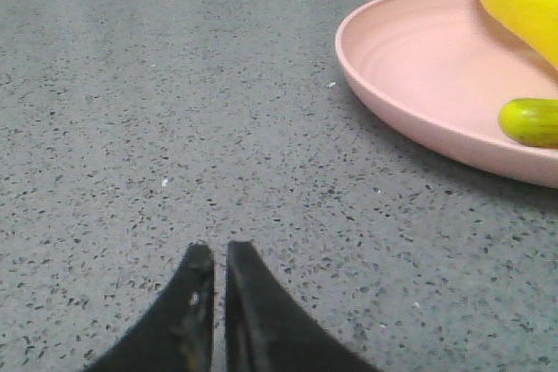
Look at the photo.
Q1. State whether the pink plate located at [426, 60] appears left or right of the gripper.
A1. Right.

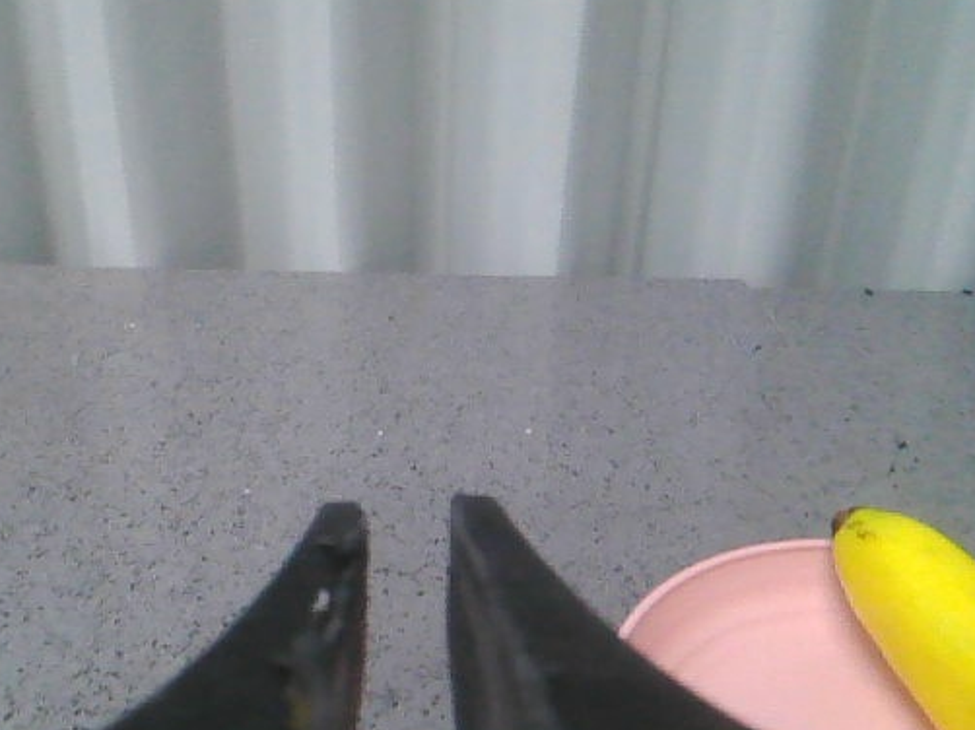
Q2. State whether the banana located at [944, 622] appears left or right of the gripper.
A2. Right.

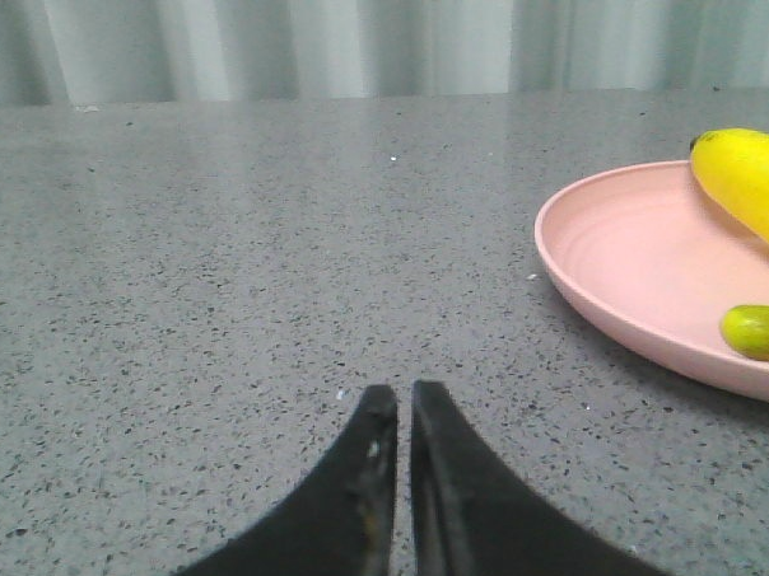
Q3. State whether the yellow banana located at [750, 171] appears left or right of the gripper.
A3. Right.

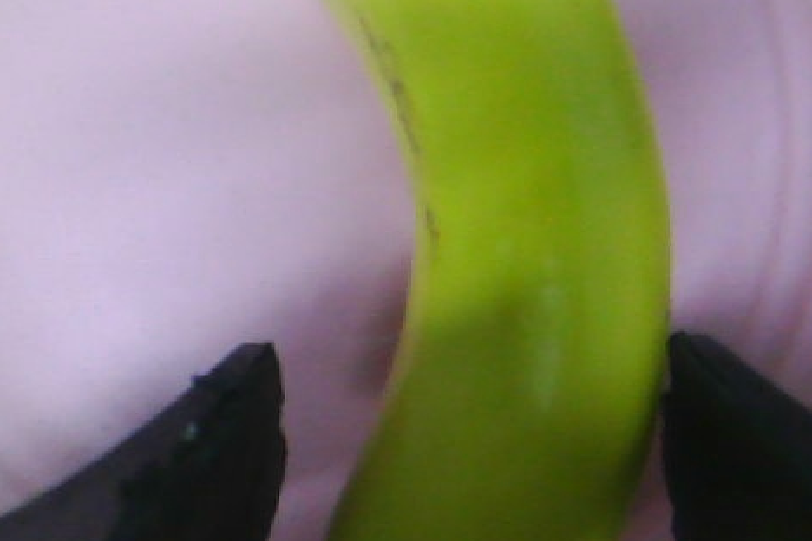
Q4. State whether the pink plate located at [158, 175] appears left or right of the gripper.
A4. Left.

